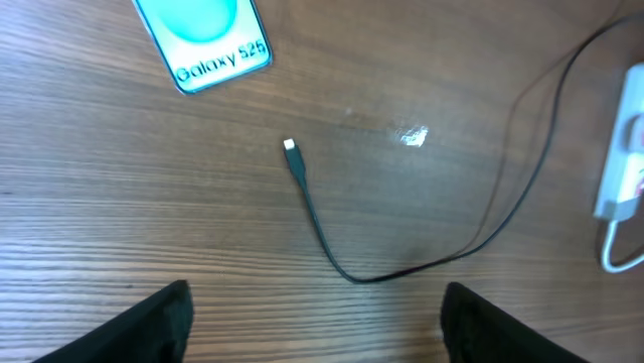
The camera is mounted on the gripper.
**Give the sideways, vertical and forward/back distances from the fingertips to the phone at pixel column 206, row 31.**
Move 77 millimetres left, 67 millimetres up and 170 millimetres forward.

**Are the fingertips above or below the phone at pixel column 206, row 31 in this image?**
In the image, the fingertips are below the phone at pixel column 206, row 31.

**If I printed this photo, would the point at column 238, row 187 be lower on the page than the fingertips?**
No.

